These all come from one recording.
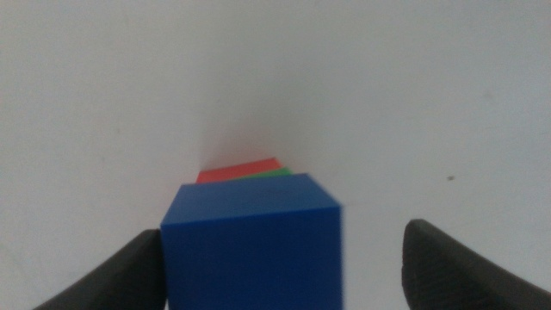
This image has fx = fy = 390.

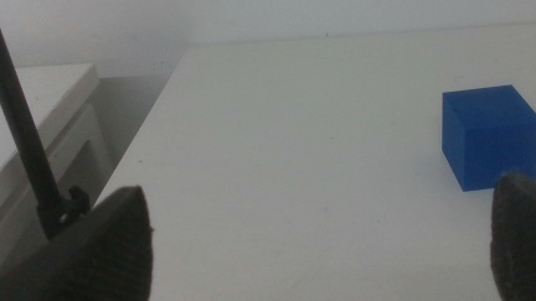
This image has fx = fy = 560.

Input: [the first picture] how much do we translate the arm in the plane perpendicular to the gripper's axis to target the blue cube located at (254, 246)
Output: left: 1.1 cm and up: 0.1 cm
